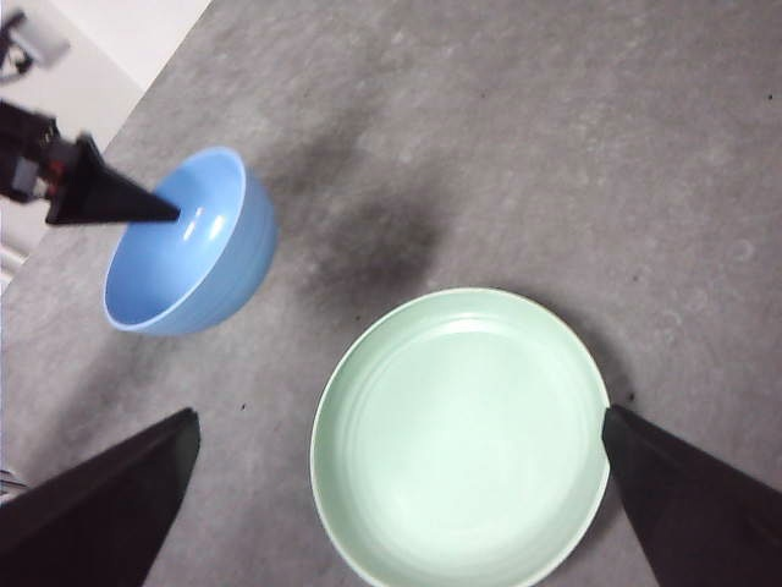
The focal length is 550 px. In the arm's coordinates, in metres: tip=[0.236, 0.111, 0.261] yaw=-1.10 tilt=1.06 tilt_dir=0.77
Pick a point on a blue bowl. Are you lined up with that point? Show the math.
Blue bowl: pixel (183, 274)
Where the gripper would land if lowered vertically: (606, 577)
Error right in the image ≈ -0.242 m
Error up in the image ≈ 0.199 m
Image right, in the arm's axes = (cos(yaw), sin(yaw)) = (cos(-1.10), sin(-1.10)) = (0.454, -0.891)
Image up, in the arm's axes = (-sin(yaw), cos(yaw)) = (0.891, 0.454)
Move = error right × image right + error up × image up = -0.242 × (0.454, -0.891) + 0.199 × (0.891, 0.454) = (0.067, 0.306) m
Target = tip + move = (0.236, 0.111) + (0.067, 0.306) = (0.303, 0.417) m
Length of the move = √(0.067² + 0.306²) = 0.313 m
Lined up (within 0.02 m)? 0.313 ≥ 0.02, so no
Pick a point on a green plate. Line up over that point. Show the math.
Green plate: pixel (460, 464)
Where the gripper would land if lowered vertically: (606, 577)
Error right in the image ≈ -0.075 m
Error up in the image ≈ 0.069 m
Image right, in the arm's axes = (cos(yaw), sin(yaw)) = (cos(-1.10), sin(-1.10)) = (0.454, -0.891)
Image up, in the arm's axes = (-sin(yaw), cos(yaw)) = (0.891, 0.454)
Move = error right × image right + error up × image up = -0.075 × (0.454, -0.891) + 0.069 × (0.891, 0.454) = (0.027, 0.098) m
Target = tip + move = (0.236, 0.111) + (0.027, 0.098) = (0.263, 0.209) m
Length of the move = √(0.027² + 0.098²) = 0.102 m
Lined up before moving (within 0.02 m)? 0.102 ≥ 0.02, so no
